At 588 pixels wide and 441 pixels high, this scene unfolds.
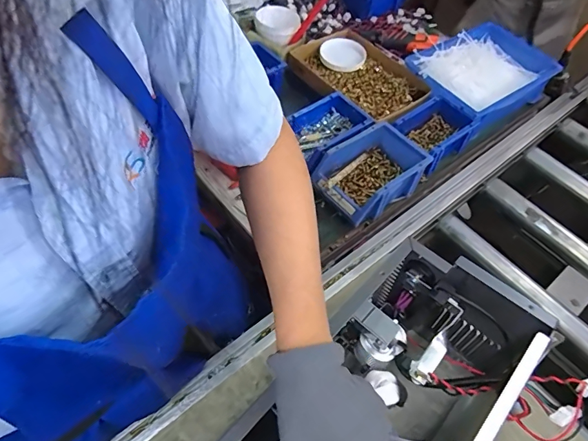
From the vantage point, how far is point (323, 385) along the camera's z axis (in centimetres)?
31.8

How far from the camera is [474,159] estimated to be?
0.888m

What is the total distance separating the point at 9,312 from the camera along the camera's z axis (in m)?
0.222

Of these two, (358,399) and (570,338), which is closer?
(358,399)

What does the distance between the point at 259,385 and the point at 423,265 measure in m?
0.282

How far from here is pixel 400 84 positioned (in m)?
0.870

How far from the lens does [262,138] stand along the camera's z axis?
0.366 meters

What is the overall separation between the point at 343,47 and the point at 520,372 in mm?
752

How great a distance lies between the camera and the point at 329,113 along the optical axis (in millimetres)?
818

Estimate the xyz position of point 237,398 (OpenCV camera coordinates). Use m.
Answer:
(-0.078, 0.244, 0.568)

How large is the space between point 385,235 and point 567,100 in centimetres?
62.0

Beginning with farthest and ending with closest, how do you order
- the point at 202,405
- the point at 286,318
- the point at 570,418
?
1. the point at 202,405
2. the point at 570,418
3. the point at 286,318

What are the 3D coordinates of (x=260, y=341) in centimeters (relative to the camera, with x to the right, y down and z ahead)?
(-5.0, 18.3, 62.8)

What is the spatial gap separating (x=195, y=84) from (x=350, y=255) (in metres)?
0.485

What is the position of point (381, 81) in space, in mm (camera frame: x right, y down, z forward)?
(186, -293, 887)

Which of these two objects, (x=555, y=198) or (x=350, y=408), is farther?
(x=555, y=198)

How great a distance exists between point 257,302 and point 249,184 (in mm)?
401

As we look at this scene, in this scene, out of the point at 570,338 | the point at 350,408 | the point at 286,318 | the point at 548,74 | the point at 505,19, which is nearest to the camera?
the point at 350,408

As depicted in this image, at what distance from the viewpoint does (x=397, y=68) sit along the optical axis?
90.1 centimetres

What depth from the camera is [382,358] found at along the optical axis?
0.471 metres

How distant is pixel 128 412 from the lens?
0.461 meters

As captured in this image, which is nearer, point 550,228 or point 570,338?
point 570,338

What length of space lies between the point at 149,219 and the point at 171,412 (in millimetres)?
380
